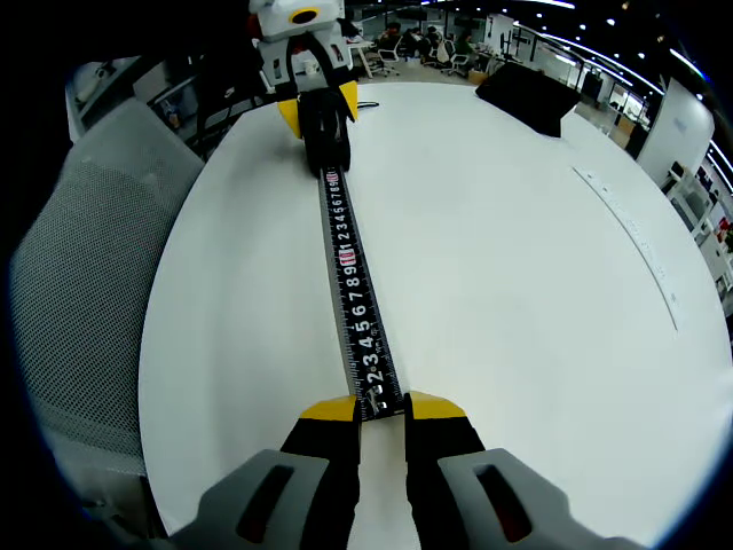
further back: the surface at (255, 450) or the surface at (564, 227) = The surface at (564, 227)
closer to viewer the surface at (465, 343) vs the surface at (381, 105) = The surface at (465, 343)
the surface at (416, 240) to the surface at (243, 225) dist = 16.1 cm
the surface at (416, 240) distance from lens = 18.3 cm
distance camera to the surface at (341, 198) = 20.0 cm
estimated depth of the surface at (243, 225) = 20.5 cm
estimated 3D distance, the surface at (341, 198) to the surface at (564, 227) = 22.2 cm
